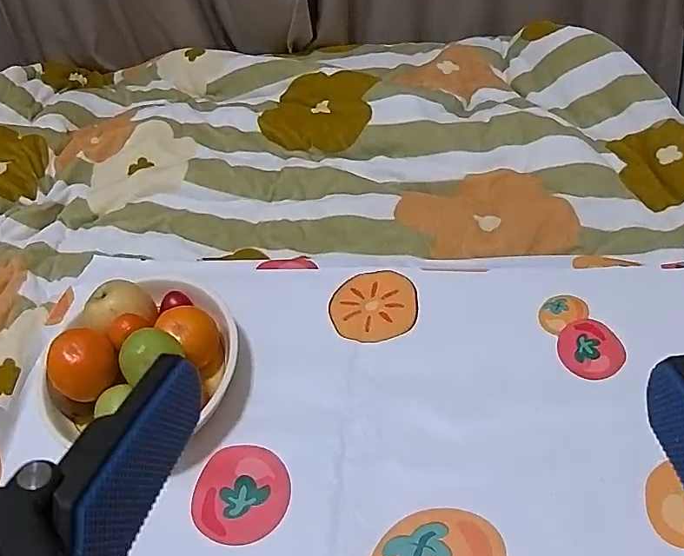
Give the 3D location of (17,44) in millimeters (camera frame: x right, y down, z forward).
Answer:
(-1098, -705, 1394)

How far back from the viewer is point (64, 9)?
135.3 centimetres

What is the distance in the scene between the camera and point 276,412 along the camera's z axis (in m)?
0.419

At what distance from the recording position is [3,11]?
131.7 cm

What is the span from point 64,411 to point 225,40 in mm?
1225

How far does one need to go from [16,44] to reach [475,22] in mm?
1446

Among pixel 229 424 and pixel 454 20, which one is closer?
pixel 229 424

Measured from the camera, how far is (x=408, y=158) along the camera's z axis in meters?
0.910

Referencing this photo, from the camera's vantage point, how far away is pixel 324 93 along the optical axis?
1.066 metres

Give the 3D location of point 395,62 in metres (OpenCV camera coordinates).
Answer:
(0.123, -0.517, 1.211)

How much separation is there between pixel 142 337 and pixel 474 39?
114.8 cm

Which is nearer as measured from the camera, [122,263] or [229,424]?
[229,424]

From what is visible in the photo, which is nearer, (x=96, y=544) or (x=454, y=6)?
(x=96, y=544)

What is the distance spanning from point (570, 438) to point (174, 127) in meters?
1.012

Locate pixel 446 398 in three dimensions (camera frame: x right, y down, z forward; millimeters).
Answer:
(79, 95, 405)

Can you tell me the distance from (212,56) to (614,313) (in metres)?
1.194

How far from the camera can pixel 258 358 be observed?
460 mm

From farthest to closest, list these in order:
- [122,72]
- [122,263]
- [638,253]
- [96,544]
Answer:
[122,72] → [638,253] → [122,263] → [96,544]

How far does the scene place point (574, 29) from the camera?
1002 mm

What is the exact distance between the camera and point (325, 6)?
1.219 metres

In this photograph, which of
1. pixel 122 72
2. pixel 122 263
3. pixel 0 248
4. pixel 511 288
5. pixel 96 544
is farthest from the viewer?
pixel 122 72

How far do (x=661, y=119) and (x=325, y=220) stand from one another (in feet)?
2.199

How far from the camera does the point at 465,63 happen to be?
1.129 metres
